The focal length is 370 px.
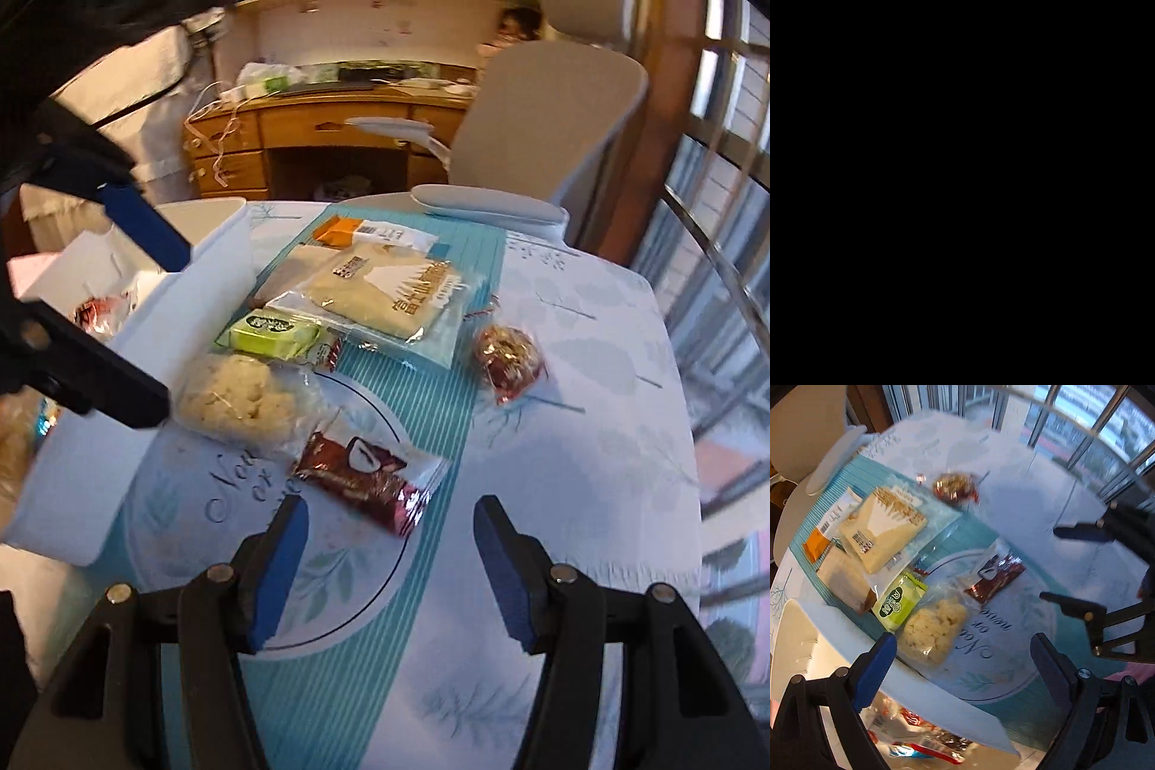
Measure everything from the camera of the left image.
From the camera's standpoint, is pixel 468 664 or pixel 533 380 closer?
pixel 468 664

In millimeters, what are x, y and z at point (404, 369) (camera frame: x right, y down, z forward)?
(14, -11, 266)

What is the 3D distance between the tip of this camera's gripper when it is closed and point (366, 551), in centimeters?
7.8

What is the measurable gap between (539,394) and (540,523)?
0.327 feet

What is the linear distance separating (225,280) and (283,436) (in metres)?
0.146

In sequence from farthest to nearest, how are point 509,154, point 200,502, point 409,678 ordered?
point 509,154
point 200,502
point 409,678

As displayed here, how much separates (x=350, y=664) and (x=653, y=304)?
0.454m

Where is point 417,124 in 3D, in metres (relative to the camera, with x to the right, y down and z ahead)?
(0.081, -0.689, 0.771)

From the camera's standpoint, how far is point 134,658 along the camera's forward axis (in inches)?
1.47

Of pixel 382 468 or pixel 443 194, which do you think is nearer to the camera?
pixel 382 468

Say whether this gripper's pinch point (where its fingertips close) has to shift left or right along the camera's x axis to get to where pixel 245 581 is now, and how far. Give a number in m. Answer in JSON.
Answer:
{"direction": "left", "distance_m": 0.032}

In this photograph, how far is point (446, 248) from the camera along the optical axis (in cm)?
36.8

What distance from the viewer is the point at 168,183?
107.9 cm

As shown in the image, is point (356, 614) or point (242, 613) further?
point (356, 614)

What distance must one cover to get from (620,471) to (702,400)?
15.69 inches

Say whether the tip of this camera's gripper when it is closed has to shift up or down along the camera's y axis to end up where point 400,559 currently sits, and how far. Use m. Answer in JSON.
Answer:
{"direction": "down", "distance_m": 0.052}

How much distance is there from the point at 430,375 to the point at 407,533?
11.6 cm

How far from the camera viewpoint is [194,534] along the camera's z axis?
0.187m

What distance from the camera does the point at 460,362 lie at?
0.269 metres

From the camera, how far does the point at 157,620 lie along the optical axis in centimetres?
5.0

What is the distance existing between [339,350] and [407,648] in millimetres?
202

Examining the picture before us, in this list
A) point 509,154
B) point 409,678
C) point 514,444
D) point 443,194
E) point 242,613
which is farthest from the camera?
point 509,154

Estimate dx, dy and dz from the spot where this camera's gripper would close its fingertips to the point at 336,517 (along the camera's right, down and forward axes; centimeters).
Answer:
(-3.2, 3.2, 7.2)

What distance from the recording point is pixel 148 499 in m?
0.198

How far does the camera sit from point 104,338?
0.760ft

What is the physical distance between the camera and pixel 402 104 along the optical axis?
78.0 cm

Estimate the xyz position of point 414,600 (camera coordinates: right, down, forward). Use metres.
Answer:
(0.016, 0.115, 0.170)
